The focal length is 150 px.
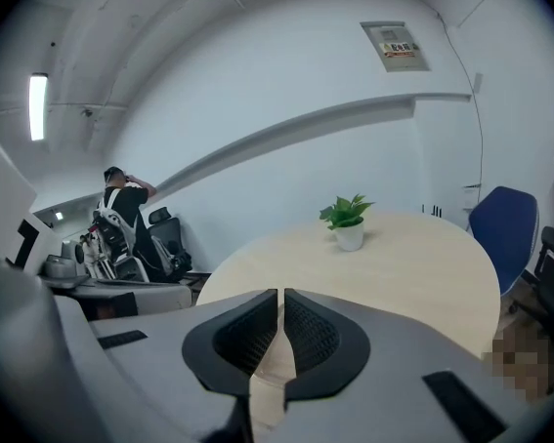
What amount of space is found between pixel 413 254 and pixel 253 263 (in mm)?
559

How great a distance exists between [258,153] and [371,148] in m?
0.944

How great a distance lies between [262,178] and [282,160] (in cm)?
24.1

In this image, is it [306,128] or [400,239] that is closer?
[400,239]

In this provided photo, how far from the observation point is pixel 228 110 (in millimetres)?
1025

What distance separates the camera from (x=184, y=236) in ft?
6.029

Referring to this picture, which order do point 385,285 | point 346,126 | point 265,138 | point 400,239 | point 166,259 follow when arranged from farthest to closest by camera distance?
1. point 166,259
2. point 265,138
3. point 346,126
4. point 400,239
5. point 385,285

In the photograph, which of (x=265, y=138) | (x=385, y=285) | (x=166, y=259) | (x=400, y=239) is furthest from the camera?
(x=166, y=259)

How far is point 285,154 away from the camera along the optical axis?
3.793 feet

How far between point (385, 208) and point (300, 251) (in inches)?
38.04

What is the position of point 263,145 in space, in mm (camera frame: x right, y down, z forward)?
(-123, -654, 1185)

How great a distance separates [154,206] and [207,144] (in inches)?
57.71

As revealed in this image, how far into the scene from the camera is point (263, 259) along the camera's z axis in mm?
615

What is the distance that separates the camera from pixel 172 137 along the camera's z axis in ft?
4.122

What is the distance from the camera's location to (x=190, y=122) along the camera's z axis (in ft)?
3.772

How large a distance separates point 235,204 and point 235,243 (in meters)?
0.443

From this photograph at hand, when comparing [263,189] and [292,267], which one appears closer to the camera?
[292,267]

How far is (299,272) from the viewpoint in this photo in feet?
1.483

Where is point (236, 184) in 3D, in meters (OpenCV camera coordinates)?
(-0.386, -0.349, 1.370)

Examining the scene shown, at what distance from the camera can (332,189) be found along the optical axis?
1139 millimetres

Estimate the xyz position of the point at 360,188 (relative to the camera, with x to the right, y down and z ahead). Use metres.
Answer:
(0.670, -0.261, 1.071)

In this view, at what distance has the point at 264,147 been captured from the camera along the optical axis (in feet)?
3.897

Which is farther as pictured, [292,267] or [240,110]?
[240,110]
